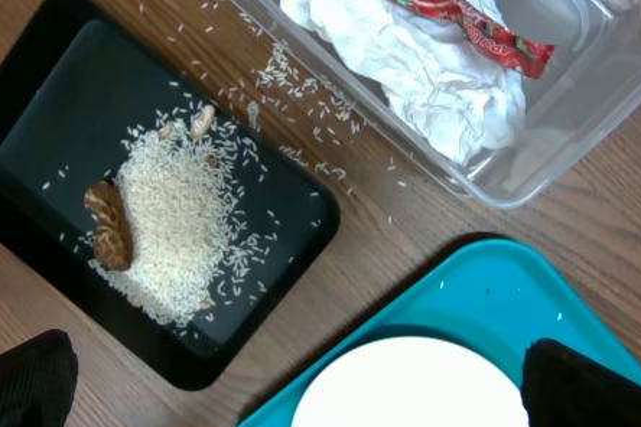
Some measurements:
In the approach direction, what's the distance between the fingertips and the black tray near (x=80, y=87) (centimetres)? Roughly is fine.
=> That'd be 30 cm.
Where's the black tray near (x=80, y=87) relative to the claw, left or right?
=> Going by the photo, left.
